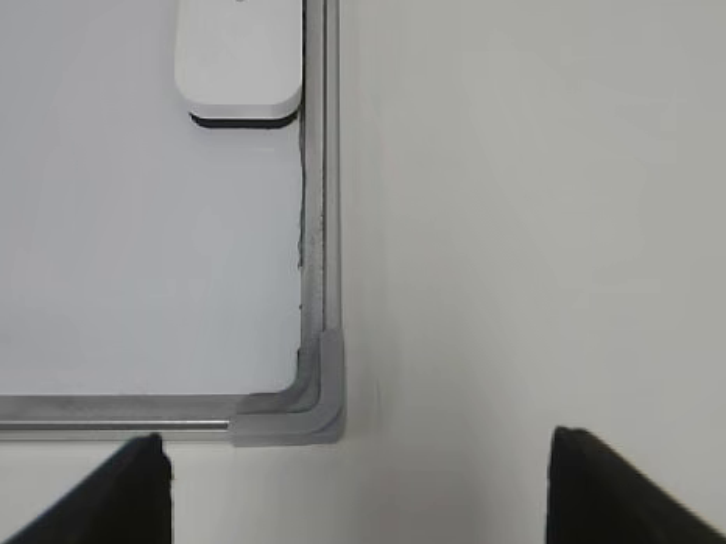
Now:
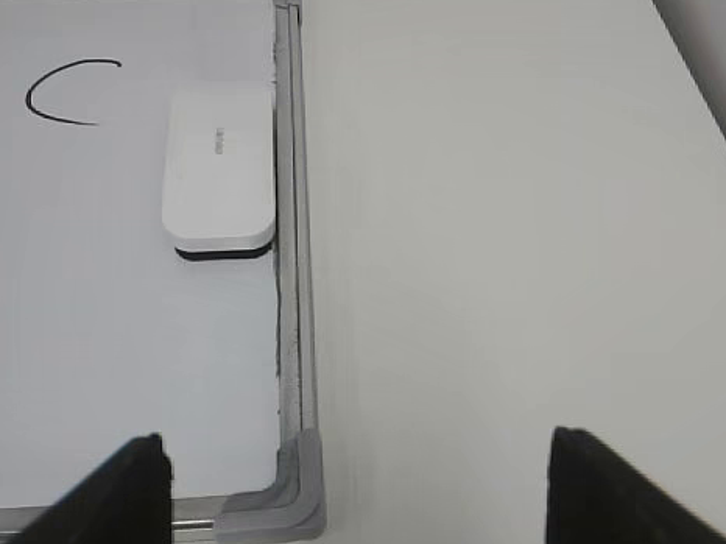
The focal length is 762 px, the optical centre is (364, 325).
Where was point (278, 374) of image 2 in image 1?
[300, 265]
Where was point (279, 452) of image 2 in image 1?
[299, 352]
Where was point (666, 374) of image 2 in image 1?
[722, 285]
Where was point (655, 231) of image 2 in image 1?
out of view
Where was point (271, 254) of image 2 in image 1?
[297, 125]
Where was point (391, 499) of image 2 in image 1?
[416, 407]
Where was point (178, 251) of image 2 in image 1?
[193, 117]
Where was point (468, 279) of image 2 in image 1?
[513, 165]
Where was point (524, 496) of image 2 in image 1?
[557, 411]
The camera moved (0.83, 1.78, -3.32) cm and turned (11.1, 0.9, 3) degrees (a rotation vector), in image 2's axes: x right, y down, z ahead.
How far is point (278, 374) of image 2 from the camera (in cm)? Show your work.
Same point in image 1: (300, 265)
Lens distortion: small
Corrected for the turn = (300, 265) rotated by (-11.1, -0.9, -3) degrees = (288, 417)
Disparity in y = 417 − 374 = 43 px
Pixels from centre = 417 − 325 = 92 px
Depth = (focal length × move down − pixels from centre × move ahead) / disparity = (762 × 1.78 − 92 × (-3.32)) / 43 = (1356.36 − (-305.44)) / 43 = 1661.8 / 43 = 38.6 cm
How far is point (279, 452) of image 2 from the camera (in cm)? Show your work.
Same point in image 1: (299, 352)
Lens distortion: small
Corrected for the turn = (299, 352) rotated by (-11.1, -0.9, -3) degrees = (290, 507)
Disparity in y = 507 − 452 = 55 px
Pixels from centre = 507 − 325 = 182 px
Depth = (focal length × move down − pixels from centre × move ahead) / disparity = (762 × 1.78 − 182 × (-3.32)) / 55 = (1356.36 − (-604.24)) / 55 = 1960.6 / 55 = 35.6 cm
